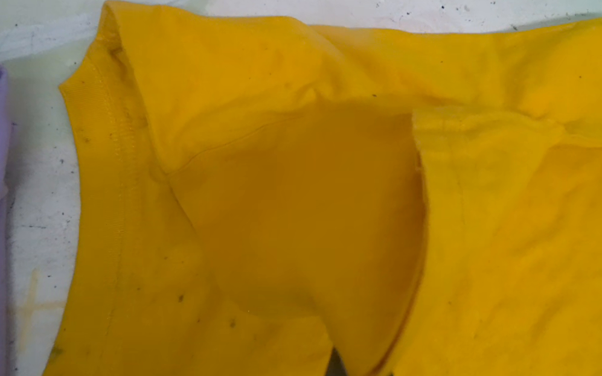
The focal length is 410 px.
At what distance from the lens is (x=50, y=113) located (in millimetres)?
231

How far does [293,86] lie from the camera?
0.23 m

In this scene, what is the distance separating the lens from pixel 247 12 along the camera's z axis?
0.26 metres

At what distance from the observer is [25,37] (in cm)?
24.2

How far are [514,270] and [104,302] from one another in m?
0.21

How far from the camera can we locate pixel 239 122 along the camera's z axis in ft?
0.73

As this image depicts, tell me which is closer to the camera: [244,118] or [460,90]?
[244,118]

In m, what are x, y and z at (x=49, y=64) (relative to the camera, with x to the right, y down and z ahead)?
(-0.135, -0.065, 0.238)

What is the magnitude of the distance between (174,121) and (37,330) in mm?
102

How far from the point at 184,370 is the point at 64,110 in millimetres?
140

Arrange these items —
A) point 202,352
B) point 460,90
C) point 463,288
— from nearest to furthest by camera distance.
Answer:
point 202,352 → point 463,288 → point 460,90

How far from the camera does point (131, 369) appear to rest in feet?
0.65

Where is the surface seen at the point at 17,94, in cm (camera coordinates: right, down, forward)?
(-14.6, -4.8, 23.2)

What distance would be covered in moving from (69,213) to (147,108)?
60 mm

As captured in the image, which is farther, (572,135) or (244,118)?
(572,135)

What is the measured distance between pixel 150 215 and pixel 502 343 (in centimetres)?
19.1

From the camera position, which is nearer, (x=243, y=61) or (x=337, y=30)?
(x=243, y=61)

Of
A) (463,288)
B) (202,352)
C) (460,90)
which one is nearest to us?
(202,352)

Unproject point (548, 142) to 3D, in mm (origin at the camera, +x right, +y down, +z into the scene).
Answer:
(155, -27, 234)

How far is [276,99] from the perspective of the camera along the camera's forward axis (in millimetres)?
226

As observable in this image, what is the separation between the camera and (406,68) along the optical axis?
9.44 inches

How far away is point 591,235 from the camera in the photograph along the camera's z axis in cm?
23.6

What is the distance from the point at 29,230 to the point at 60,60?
0.289ft
